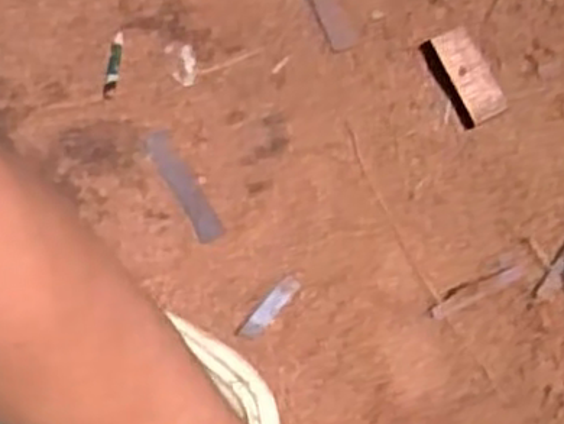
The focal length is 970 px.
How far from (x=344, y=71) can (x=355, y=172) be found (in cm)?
7.2

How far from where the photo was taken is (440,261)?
2.100 ft

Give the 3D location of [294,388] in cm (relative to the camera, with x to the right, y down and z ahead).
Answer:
(0.8, 11.2, 61.0)

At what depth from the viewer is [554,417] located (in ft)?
2.035

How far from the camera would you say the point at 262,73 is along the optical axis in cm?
66.5

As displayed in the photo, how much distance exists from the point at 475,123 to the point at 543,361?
0.535 feet

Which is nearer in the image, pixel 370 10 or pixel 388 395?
pixel 388 395

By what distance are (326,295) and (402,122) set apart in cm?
13.1

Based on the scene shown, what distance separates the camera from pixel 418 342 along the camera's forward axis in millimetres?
626

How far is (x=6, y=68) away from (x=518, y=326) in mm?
383

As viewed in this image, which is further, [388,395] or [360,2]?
[360,2]

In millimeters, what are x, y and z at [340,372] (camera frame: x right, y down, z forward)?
(37, 102, 617)

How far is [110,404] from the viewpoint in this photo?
0.338m

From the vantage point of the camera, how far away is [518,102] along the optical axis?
2.209 ft

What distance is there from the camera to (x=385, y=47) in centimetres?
67.5

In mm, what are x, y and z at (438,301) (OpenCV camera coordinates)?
(101, 58, 632)

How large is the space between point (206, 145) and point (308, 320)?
135mm

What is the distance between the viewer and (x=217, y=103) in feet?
2.150

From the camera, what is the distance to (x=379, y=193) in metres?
0.650

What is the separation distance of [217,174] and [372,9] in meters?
0.161
